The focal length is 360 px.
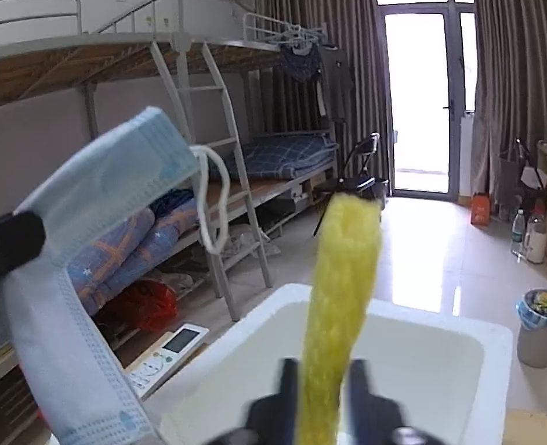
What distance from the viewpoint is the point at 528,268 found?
6.215 ft

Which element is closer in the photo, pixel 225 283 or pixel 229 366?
pixel 229 366

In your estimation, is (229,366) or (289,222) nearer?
(229,366)

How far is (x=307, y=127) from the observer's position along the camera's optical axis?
370.6cm

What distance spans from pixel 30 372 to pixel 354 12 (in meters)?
3.736

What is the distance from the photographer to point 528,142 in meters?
2.545

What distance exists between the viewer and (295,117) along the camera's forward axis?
3.748 meters

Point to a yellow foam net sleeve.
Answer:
[336, 342]

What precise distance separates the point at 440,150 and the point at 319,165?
1251 millimetres

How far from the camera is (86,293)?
1.168 metres

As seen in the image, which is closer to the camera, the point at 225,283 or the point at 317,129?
the point at 225,283

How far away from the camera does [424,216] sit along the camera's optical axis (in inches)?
117.29

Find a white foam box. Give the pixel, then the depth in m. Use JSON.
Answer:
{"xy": [493, 346], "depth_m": 0.169}

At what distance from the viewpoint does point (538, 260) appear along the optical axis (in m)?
1.918

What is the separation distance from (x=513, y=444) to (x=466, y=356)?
0.174 m

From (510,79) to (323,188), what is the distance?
1994 millimetres

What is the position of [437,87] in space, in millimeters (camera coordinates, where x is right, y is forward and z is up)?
(1542, 3064, 1388)

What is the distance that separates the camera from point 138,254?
1486mm

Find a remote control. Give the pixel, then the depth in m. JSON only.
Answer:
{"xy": [171, 352], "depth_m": 0.437}

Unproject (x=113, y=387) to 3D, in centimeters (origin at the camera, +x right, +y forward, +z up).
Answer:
(-5.8, 10.5, -5.4)
